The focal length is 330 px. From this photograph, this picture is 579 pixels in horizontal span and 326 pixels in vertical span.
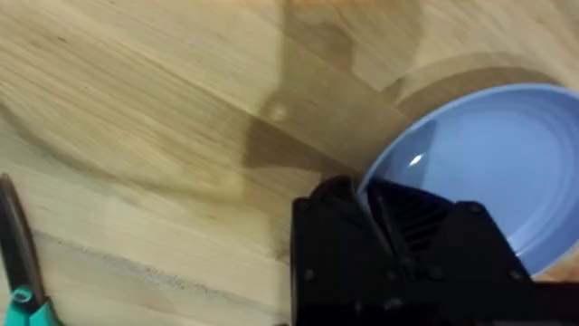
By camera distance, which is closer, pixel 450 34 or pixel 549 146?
pixel 450 34

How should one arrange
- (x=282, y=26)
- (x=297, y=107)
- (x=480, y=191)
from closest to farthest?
(x=282, y=26) → (x=297, y=107) → (x=480, y=191)

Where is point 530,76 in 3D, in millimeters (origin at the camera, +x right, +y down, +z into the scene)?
(136, -50, 184)

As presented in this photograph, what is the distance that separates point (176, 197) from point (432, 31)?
0.574 feet

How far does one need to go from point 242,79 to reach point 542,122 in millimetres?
180

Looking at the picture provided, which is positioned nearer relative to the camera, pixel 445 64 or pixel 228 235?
pixel 445 64

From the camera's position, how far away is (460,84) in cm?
18.6

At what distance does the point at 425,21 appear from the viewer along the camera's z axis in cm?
16.7

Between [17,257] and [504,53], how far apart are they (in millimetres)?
317

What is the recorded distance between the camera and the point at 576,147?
0.662ft

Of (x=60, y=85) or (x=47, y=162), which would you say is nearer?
(x=60, y=85)

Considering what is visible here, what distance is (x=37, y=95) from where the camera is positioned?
169 millimetres

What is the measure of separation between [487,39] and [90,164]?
0.23 meters

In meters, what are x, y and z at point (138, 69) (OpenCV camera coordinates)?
(-0.075, -0.049, 0.167)

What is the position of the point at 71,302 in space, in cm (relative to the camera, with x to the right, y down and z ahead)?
(-16.2, 10.2, 24.7)

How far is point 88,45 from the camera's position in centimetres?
16.0

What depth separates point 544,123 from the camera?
19.8cm

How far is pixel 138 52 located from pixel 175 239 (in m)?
0.12

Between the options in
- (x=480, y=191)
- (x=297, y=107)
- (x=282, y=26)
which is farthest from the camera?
(x=480, y=191)

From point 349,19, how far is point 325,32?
0.01 meters

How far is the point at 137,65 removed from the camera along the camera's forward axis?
166 mm

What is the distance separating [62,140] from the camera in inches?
7.19

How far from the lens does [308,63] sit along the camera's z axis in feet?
0.57
